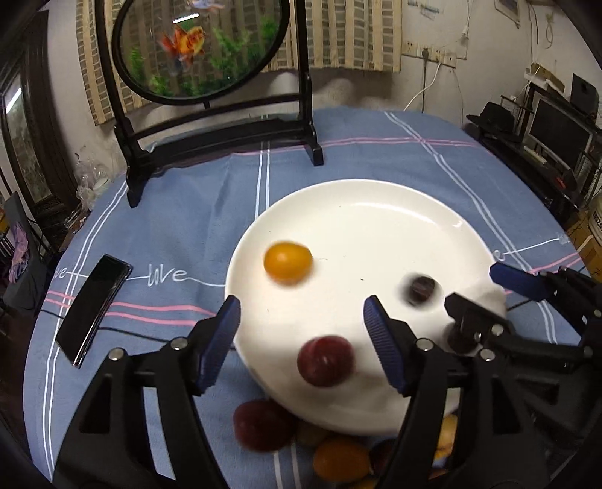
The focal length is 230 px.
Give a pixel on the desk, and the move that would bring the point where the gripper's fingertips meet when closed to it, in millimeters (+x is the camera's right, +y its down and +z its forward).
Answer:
[188, 210], offset (-154, -73, 160)

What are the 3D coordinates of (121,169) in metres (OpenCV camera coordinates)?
(-0.980, -0.378, 0.945)

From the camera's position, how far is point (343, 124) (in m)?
0.452

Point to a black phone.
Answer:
(93,308)

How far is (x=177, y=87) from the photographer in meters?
0.281

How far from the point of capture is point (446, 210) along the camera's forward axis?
0.733 ft

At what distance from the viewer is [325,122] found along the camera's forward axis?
0.469 meters

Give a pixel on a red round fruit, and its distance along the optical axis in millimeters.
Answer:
(326, 360), 126 millimeters

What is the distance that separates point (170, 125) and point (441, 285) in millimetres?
456

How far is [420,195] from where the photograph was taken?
0.242 metres

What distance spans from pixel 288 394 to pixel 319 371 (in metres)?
0.027

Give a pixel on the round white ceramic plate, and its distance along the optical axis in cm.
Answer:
(376, 210), 25.5 cm

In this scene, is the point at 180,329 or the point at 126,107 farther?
the point at 126,107

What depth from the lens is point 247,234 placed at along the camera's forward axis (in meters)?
0.212

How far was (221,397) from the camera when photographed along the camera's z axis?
141 millimetres

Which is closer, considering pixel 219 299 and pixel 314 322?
pixel 314 322

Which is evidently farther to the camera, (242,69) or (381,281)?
(242,69)

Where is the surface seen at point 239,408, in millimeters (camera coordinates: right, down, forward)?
(-40, 109, 116)

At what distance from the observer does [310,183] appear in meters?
0.332

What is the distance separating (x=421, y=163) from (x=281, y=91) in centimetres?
77.8

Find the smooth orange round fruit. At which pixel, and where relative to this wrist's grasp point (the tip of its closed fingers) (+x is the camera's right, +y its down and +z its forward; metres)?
[288,262], offset (-0.010, -0.016, 0.056)

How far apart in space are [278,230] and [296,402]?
160 millimetres
